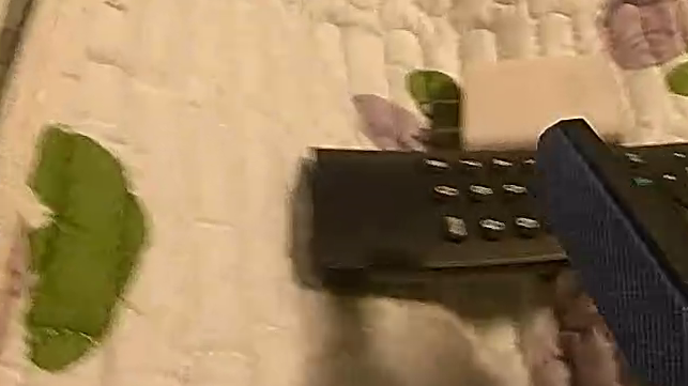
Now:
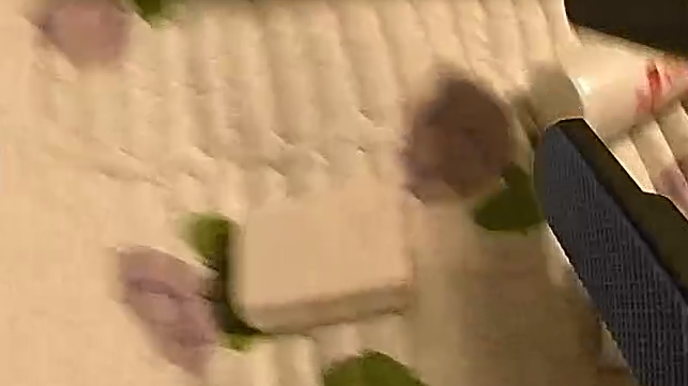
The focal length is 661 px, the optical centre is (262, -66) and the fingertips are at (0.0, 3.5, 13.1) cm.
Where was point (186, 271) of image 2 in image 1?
[406, 117]
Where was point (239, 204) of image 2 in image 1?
[453, 60]
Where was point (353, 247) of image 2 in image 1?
[561, 104]
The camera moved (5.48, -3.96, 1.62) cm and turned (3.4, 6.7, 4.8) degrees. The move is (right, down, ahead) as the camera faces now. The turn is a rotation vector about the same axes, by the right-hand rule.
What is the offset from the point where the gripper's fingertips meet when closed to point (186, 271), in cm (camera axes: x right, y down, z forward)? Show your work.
Same point in image 1: (406, 117)
Lens distortion: too large to triangulate
Estimated depth ≈ 19.7 cm
Right of the camera ≈ -2.5 cm
Down from the camera ≈ 11.1 cm
Offset = (right, down, depth) − fingertips = (-2.5, 11.1, 19.7) − (0.0, 3.5, 13.1) = (-2.5, 7.6, 6.6) cm
If I closed now, would that point be between the fingertips? no
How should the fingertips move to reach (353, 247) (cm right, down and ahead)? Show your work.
Same point in image 1: (561, 104)
Lens distortion: too large to triangulate
Estimated depth ≈ 18.6 cm
Right of the camera ≈ 2.8 cm
Down from the camera ≈ 9.7 cm
Offset = (right, down, depth) − fingertips = (2.8, 9.7, 18.6) − (0.0, 3.5, 13.1) = (2.8, 6.2, 5.5) cm
If I closed now, would that point be between the fingertips? no
